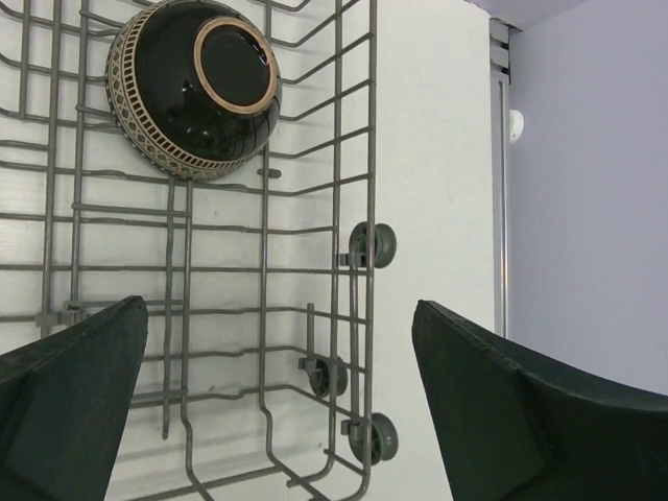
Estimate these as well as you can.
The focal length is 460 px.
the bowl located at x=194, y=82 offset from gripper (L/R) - 5 centimetres to the left
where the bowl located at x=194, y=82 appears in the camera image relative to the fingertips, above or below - above
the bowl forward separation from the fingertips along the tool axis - 14 centimetres
